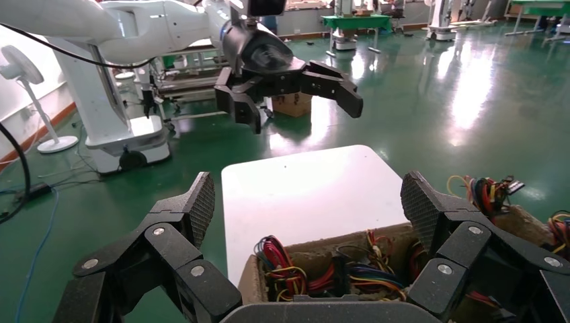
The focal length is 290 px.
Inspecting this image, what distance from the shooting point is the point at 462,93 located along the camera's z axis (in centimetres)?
322.3

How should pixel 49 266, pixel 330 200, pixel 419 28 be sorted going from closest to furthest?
pixel 330 200 → pixel 49 266 → pixel 419 28

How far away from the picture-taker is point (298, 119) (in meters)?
2.75

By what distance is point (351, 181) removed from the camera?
0.97m

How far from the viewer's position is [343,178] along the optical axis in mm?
980

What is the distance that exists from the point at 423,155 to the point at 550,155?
2.999 feet

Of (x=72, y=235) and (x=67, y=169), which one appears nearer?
(x=72, y=235)

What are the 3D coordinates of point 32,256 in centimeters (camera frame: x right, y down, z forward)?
(-125.9, 45.4, 143.8)

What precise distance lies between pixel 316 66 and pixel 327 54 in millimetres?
4961

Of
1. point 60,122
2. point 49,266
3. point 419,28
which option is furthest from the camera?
point 419,28

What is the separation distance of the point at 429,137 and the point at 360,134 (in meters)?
0.55

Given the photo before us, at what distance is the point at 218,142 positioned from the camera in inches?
94.78

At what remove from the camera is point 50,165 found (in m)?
2.16

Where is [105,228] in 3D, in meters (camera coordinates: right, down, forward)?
(-0.995, 0.348, 1.592)

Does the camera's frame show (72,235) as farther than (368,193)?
Yes

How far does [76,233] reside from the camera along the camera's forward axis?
1.57 m

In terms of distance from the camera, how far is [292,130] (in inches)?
100.40

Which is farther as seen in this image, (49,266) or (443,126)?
(443,126)

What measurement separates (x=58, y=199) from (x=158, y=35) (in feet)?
5.92

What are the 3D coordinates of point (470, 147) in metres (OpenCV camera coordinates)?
(1.405, -0.132, 2.232)

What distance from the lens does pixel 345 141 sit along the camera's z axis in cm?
236.4

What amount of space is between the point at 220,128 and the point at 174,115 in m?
0.60

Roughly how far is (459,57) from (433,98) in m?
2.04
